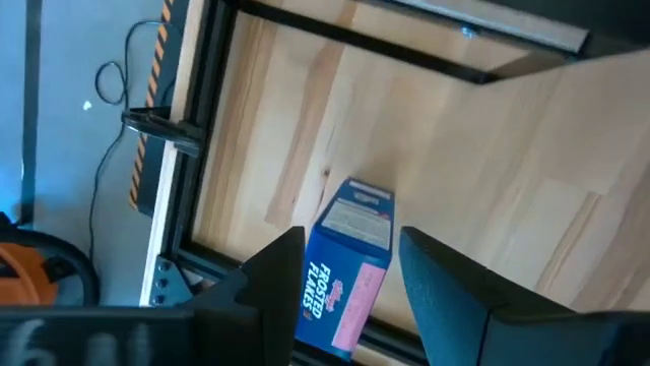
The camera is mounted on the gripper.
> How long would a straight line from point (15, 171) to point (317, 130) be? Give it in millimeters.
1887 millimeters
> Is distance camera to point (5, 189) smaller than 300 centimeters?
Yes
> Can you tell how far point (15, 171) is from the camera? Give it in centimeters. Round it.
151 centimeters
